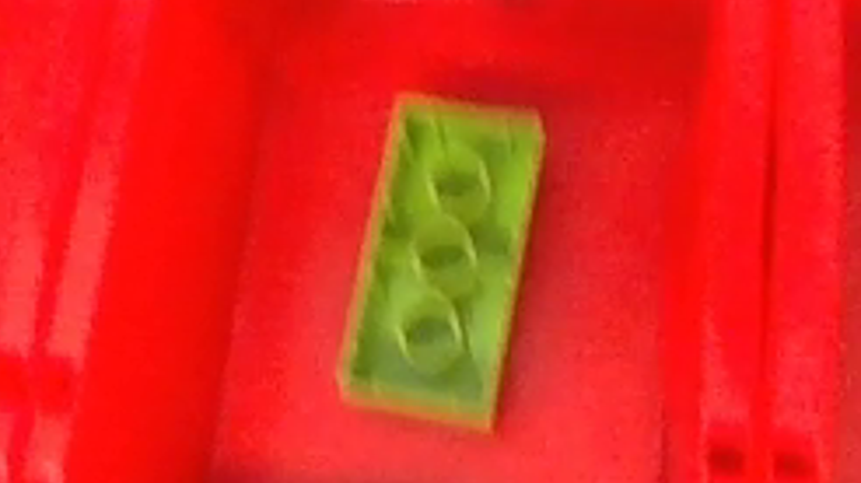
The physical length of the green lego comes to roughly 6.6 cm.
Edge to edge, the green lego spans 3.3 cm.
The distance from the camera to the green lego is 28.7 cm.
